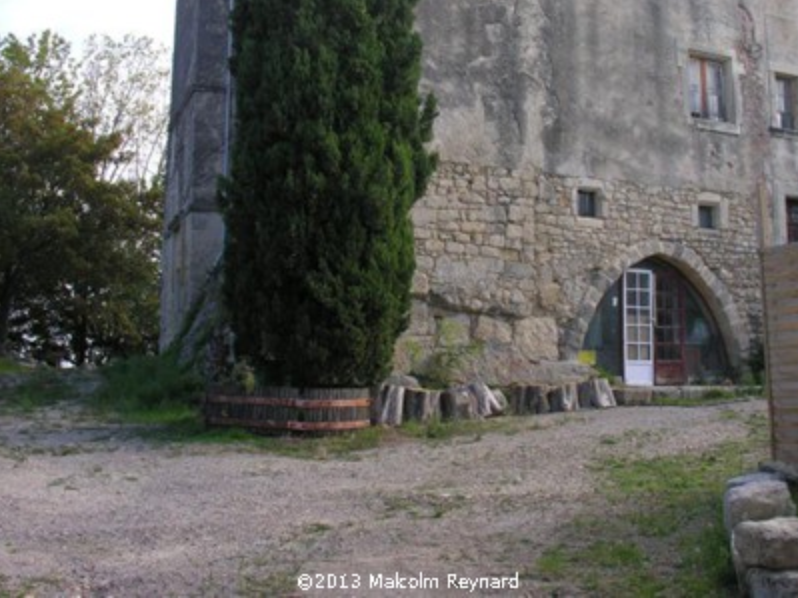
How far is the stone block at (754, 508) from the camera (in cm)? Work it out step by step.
Opposite edges: (723, 512), (791, 494)
Physical size ≈ 35.8 cm
Size in the image = √((791 − 723)² + (512 − 494)²) = 70 px
Focal length ≈ 1000 px
Distance from the camera = focal length × physical size / size in the image = 1000 × 35.8 / 70 = 511.4 cm
